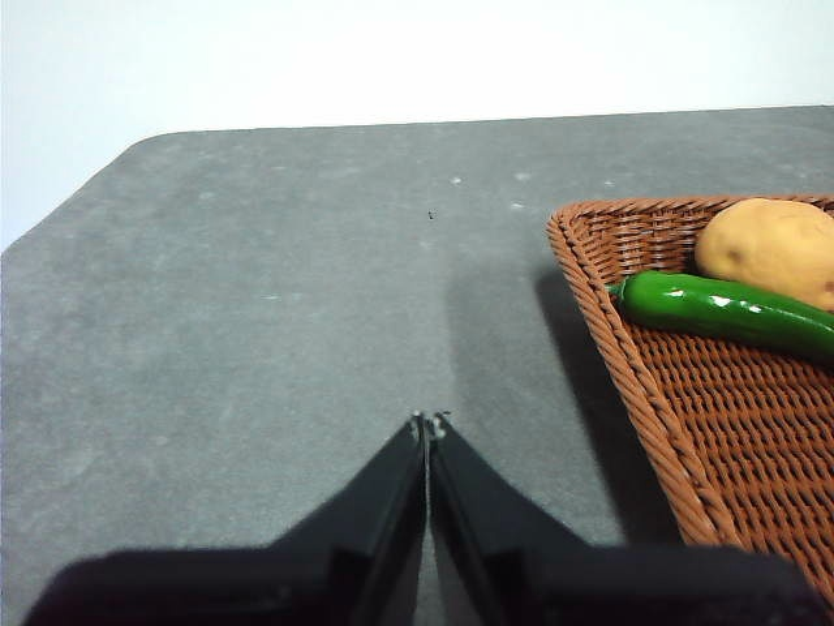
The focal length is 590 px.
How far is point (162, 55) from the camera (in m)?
0.681
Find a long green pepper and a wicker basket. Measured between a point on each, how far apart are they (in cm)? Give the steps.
Long green pepper: pixel (682, 303), depth ~ 32.4 cm
Wicker basket: pixel (734, 420), depth ~ 28.0 cm
Gap across the image ~ 5.6 cm
Depth gap = 32.4 - 28.0 = 4.4 cm
Straight-line distance = sqrt(gap across the image**2 + depth gap**2) = sqrt(5.6**2 + 4.4**2) = 7.1 cm
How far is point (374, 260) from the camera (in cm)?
44.5
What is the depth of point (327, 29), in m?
0.676
